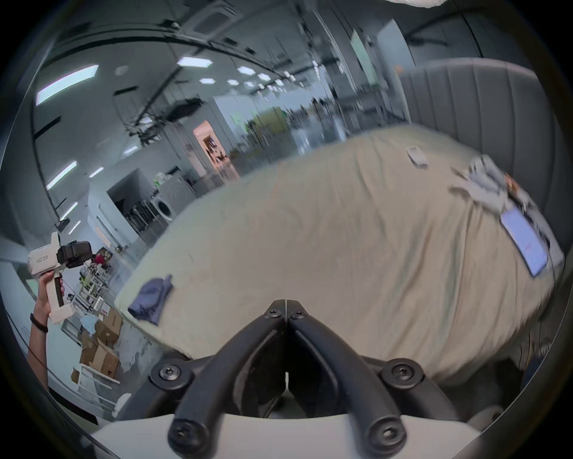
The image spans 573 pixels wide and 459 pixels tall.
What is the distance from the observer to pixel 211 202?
1.090 metres

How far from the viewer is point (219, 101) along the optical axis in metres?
5.479

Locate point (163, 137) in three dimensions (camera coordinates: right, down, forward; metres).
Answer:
(-5.758, -4.289, 5.754)

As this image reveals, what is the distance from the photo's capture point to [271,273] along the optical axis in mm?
376

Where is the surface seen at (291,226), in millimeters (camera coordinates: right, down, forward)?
(12, -8, 480)

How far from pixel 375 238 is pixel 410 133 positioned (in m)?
0.758

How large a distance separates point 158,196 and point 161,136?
6.202 m

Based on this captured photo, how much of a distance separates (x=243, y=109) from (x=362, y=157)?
7.418 metres

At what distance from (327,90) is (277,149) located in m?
3.758

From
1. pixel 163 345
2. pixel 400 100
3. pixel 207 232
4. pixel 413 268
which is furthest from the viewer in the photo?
pixel 400 100

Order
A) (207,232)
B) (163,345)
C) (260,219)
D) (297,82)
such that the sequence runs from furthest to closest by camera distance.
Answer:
(297,82) → (207,232) → (260,219) → (163,345)

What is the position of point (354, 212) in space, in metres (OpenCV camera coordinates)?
(0.172, -0.043, 0.409)

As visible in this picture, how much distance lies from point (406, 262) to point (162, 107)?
911.8cm

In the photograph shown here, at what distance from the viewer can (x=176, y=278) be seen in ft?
1.753

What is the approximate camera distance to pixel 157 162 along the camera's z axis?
5705 mm

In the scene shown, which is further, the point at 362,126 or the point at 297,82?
the point at 297,82

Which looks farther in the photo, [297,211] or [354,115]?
[354,115]

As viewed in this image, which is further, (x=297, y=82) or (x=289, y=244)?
(x=297, y=82)

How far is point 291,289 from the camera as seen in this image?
1.059 ft

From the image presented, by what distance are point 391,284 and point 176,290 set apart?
0.612 meters

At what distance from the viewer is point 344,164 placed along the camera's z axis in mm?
641

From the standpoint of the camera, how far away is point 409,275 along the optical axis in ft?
0.765

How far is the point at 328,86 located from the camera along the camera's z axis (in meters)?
4.963
